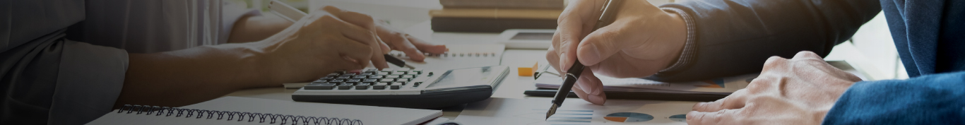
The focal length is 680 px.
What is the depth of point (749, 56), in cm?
66.9
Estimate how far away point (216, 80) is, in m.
0.655
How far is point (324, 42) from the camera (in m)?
0.716
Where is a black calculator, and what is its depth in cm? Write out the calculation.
Position in the image: (405, 87)
Edge pixels: (292, 95), (500, 82)
Span in pixels = sqrt((500 - 292)^2 + (95 - 82)^2) = 208 px
True span ≈ 17.0 cm
Distance = focal length * true span / span in pixels = 680 * 17.0 / 208 = 55.6 cm
